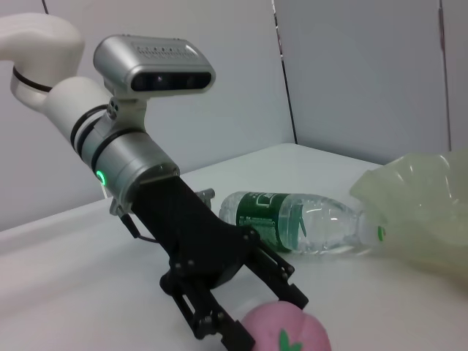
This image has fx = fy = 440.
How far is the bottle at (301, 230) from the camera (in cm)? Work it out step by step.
Actual span ≈ 6.1 cm
Edges: (301, 252), (302, 194)
Apparent span = √((302 − 301)² + (252 − 194)²) = 58 px
Depth = focal length × actual span / apparent span = 440 × 6.1 / 58 = 46.3 cm
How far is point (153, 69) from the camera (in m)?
0.319
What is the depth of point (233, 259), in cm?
31.6
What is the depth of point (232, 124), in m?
0.881
